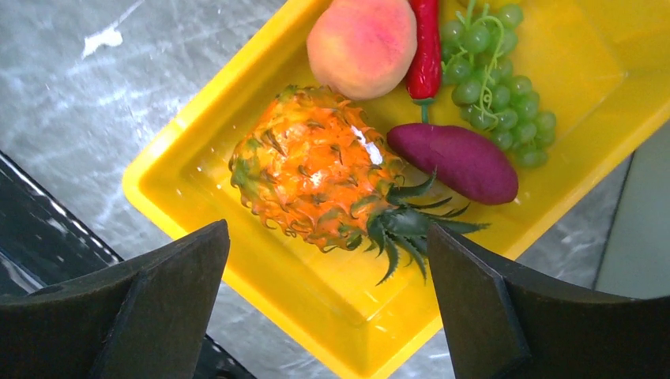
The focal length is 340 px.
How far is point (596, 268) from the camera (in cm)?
34.3
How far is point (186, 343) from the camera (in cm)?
10.8
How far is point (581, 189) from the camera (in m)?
0.26
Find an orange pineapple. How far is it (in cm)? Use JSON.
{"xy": [314, 169], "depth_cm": 19.5}
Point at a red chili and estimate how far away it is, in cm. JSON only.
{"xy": [422, 79], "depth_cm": 26.0}
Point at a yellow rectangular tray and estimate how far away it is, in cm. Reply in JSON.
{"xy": [592, 53], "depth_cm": 29.7}
